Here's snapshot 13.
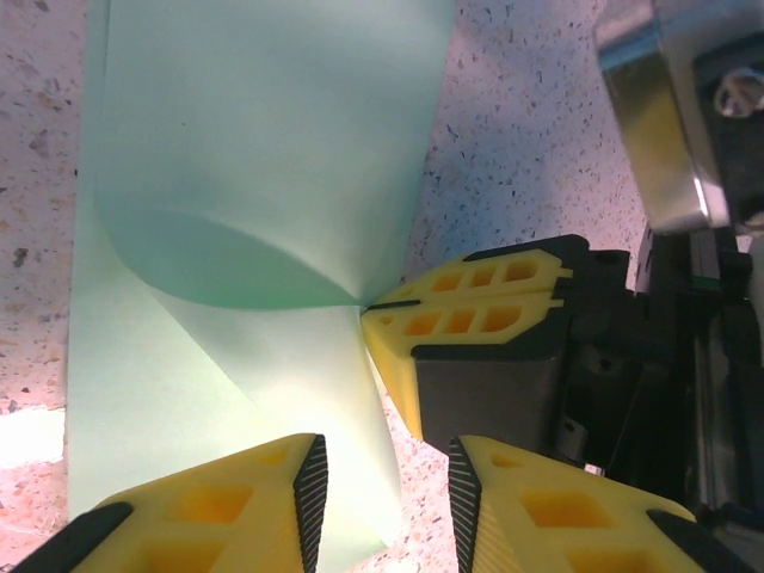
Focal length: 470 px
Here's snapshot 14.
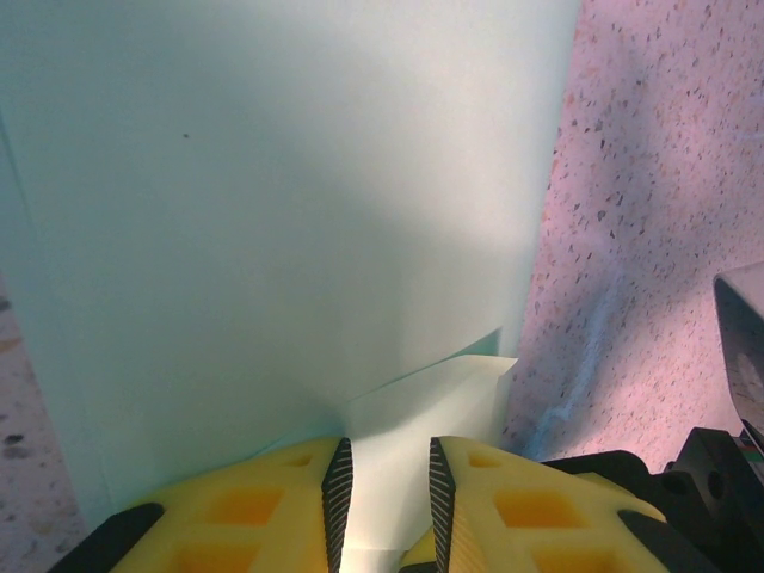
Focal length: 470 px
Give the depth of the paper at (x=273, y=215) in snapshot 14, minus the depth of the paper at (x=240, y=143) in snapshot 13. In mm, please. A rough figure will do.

-54 mm

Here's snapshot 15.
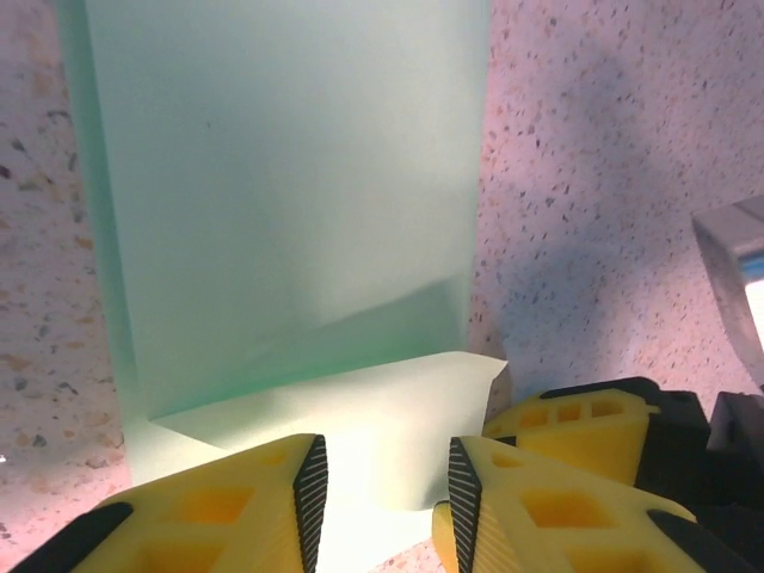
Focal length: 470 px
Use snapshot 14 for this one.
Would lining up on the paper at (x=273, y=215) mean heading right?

No

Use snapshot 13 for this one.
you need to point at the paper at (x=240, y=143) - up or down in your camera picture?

Up

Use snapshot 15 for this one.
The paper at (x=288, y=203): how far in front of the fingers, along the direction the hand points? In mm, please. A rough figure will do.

34 mm

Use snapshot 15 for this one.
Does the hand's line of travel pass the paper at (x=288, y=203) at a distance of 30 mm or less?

No

